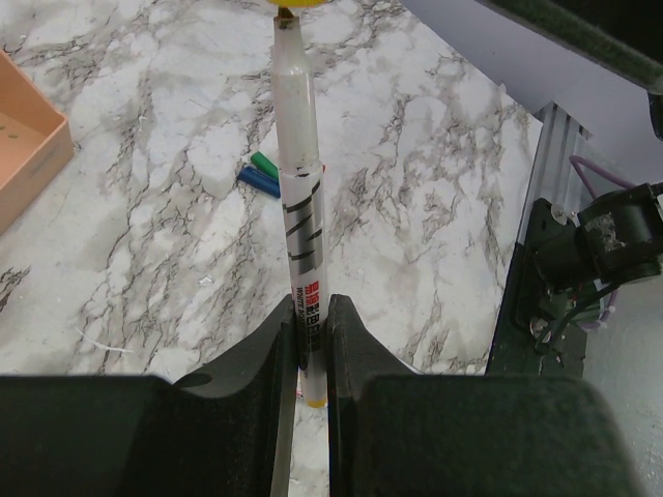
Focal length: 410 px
The photo places the spot at pixel (284, 84) at a depth of 3.0 in.
Between the spot at pixel (390, 67) and the spot at pixel (31, 332), the distance is 18.3 in.
The spot at pixel (315, 443) is at a depth of 12.3 in.
The estimated depth of the spot at pixel (333, 251) from the camera is 14.9 in.
Looking through the camera, the spot at pixel (31, 332) is about 10.2 in away.
Along the camera's viewing axis, the spot at pixel (390, 67) is 20.1 in out.
The spot at pixel (175, 216) sits 12.8 in from the camera.
